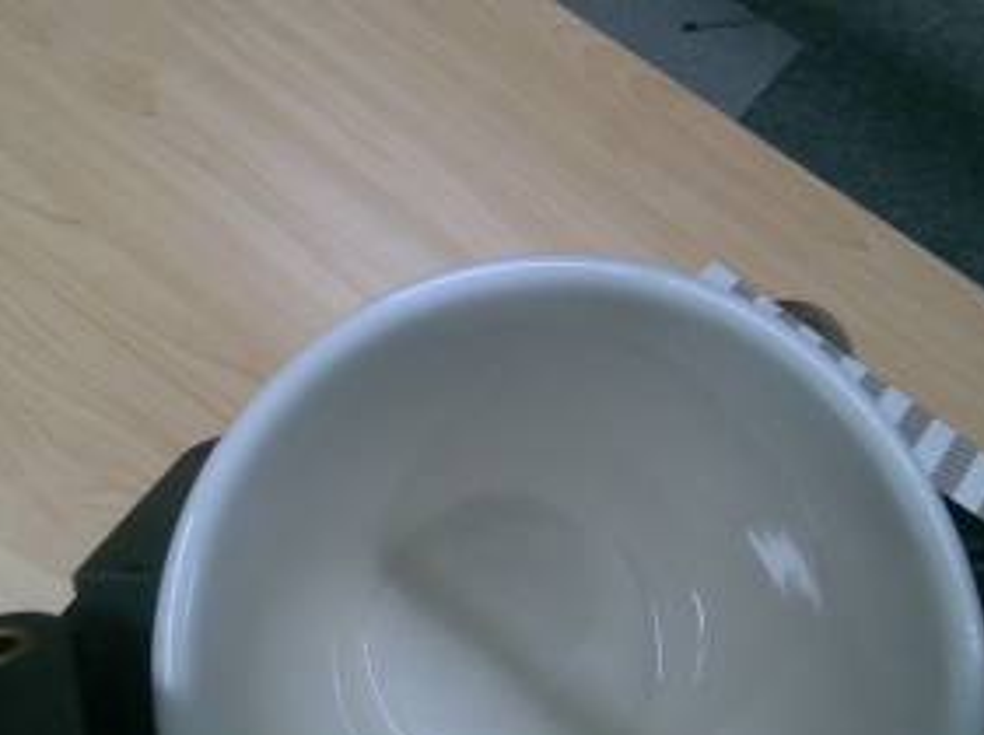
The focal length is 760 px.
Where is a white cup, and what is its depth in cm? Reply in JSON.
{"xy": [569, 603], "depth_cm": 9.9}
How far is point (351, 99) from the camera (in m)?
0.36
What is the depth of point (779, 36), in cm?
123.2
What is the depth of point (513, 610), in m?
0.10
